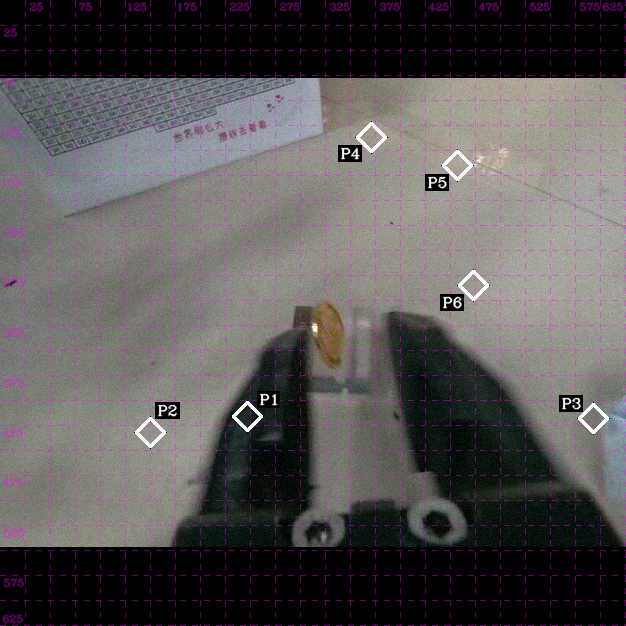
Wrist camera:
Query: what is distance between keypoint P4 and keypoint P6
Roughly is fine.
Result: 120 mm
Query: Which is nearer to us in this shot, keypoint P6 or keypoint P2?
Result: Keypoint P2
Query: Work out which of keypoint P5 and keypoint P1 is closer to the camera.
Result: Keypoint P1
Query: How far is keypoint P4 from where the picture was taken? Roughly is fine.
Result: 229 mm
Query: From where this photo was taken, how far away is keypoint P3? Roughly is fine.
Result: 126 mm
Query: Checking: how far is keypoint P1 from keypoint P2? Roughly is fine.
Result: 74 mm
